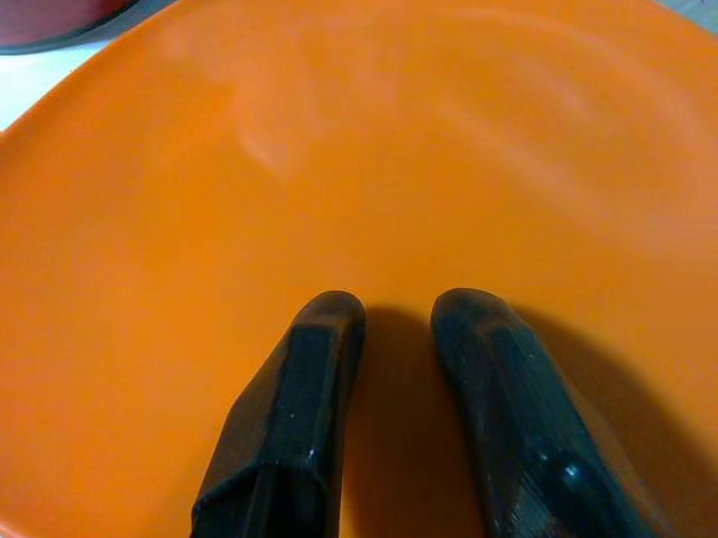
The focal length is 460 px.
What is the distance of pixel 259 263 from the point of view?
0.122 m

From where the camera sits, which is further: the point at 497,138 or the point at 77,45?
the point at 77,45

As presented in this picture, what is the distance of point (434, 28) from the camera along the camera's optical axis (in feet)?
0.492

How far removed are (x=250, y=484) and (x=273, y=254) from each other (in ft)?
0.238

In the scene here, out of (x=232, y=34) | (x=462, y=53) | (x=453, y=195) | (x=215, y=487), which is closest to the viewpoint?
(x=215, y=487)

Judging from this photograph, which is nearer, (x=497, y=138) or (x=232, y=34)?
(x=497, y=138)

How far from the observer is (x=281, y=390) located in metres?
0.066

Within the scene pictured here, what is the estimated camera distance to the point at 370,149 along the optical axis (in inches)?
5.35

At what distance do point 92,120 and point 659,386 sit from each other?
0.622ft

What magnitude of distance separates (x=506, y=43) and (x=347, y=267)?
0.089 meters

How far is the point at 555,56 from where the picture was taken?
0.136m

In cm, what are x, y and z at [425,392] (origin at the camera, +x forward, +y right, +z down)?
(9.5, 1.3, 2.6)

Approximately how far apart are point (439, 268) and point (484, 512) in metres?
0.059

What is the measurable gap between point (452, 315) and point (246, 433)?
0.043 metres

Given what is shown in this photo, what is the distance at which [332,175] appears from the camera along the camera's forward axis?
0.437 ft

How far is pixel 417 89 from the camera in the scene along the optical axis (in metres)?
0.143

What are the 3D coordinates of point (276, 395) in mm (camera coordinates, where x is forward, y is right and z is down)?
(65, -12, 18)

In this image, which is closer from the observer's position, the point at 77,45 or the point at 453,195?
the point at 453,195

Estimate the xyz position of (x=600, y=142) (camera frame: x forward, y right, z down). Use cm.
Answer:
(12.3, 6.5, -3.4)

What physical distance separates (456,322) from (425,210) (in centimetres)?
4.6

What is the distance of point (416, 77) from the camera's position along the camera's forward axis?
0.474 feet

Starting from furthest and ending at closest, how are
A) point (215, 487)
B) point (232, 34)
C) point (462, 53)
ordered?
point (232, 34)
point (462, 53)
point (215, 487)

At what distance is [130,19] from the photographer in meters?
0.190
